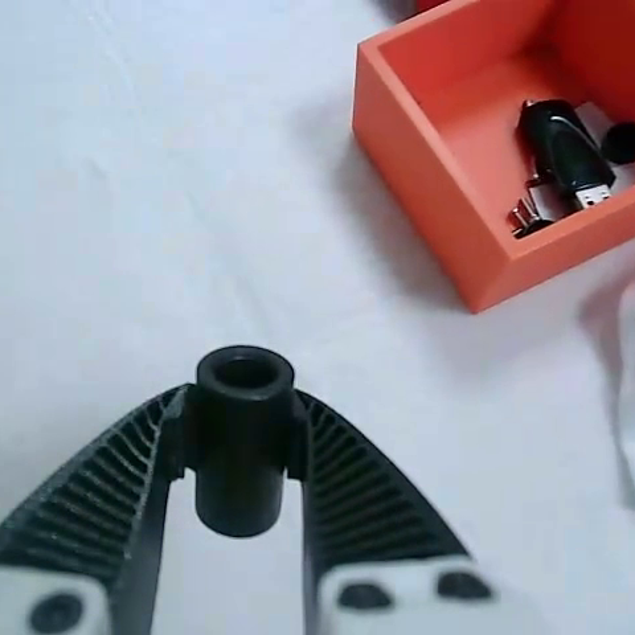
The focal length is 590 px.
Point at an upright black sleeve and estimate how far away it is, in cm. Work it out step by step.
Location: (241, 462)
Edges: (246, 345), (246, 536)
Apparent size = 536 - 345 = 191 px
True size ≈ 4.3 cm
Depth = focal length · true size / apparent size = 590 · 4.3 / 191 = 13.3 cm
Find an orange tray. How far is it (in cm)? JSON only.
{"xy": [421, 159], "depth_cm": 21.8}
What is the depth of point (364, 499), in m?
0.097
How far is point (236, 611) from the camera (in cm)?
20.6
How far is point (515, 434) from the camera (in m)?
0.217
